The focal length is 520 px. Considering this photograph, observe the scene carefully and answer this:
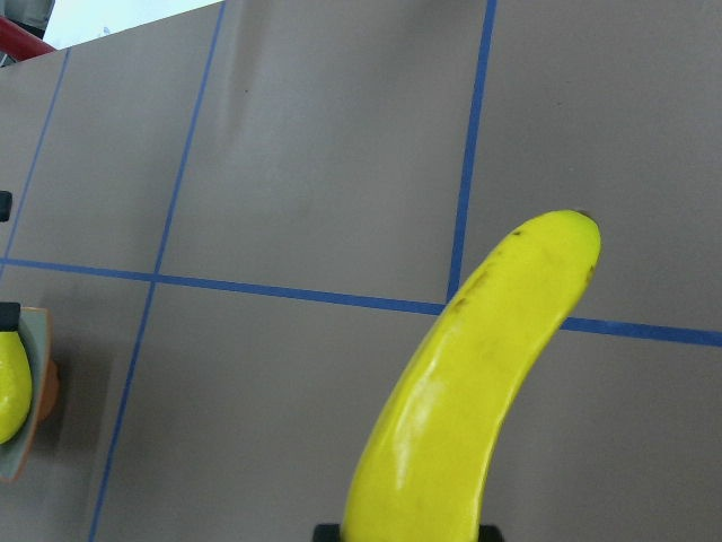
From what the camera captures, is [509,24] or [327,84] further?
[327,84]

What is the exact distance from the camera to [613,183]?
1.328ft

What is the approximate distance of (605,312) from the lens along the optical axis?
1.268ft

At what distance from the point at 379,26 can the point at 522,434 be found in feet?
1.49

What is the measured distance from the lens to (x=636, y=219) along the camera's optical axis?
389mm

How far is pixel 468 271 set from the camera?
45.6 centimetres

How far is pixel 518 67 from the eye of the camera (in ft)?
1.56

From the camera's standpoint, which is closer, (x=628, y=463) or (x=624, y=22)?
(x=628, y=463)

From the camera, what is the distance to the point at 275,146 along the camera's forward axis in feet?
2.11

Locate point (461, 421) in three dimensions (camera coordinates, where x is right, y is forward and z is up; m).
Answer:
(0.025, 0.130, -0.038)

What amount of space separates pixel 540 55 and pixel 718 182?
187 mm

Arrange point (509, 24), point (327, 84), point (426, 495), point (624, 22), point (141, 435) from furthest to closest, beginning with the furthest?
point (141, 435)
point (327, 84)
point (509, 24)
point (624, 22)
point (426, 495)

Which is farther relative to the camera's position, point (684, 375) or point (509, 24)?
point (509, 24)

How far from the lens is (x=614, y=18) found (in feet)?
1.43

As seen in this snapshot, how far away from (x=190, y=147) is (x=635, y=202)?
1.941 feet

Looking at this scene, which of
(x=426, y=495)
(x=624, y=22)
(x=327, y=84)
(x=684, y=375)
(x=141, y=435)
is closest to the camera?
(x=426, y=495)

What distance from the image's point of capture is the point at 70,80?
3.433 feet

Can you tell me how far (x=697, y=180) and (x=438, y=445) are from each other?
0.35m

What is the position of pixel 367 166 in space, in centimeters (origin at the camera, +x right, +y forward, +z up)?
(0.6, 55.1, 10.9)

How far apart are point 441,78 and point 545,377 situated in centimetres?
30.6

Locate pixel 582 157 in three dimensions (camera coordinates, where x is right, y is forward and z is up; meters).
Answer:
(0.180, 0.423, 0.091)

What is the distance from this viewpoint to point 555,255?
0.16 m

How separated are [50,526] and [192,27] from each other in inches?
30.38
